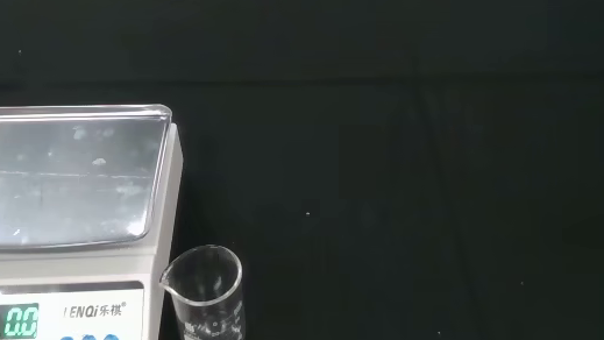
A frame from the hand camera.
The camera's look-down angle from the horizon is 46 degrees.
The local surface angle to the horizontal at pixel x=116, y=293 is 26 degrees.
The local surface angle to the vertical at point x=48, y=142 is 90 degrees.
